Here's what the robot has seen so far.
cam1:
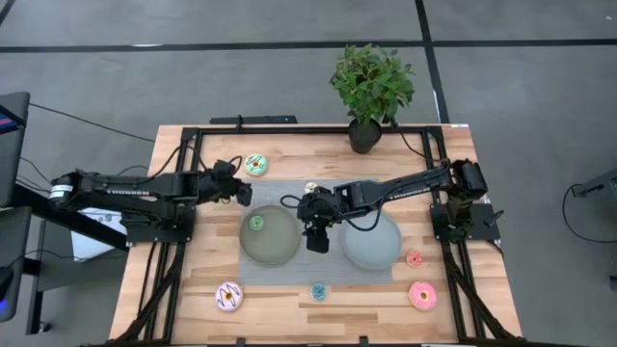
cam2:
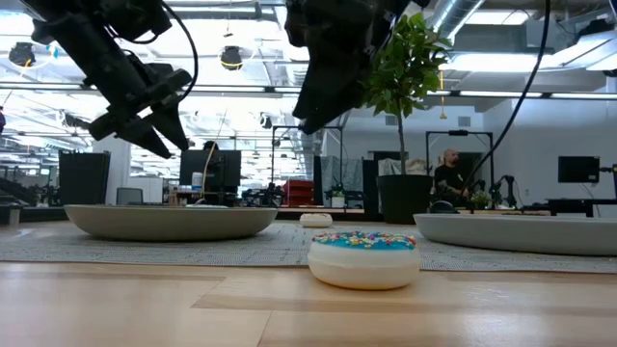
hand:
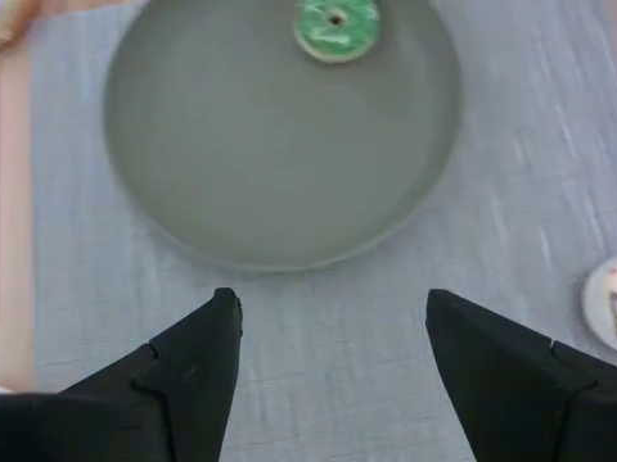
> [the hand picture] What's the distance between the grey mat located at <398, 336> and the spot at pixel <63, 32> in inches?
Approx. 11.3 inches.
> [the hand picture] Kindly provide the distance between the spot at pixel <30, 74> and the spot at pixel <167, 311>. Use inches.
Approx. 7.2 inches.
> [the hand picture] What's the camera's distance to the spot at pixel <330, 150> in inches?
Approx. 9.4 inches.
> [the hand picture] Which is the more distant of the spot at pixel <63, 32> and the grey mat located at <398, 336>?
The spot at pixel <63, 32>.
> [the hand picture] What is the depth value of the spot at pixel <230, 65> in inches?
Approx. 9.9 inches.
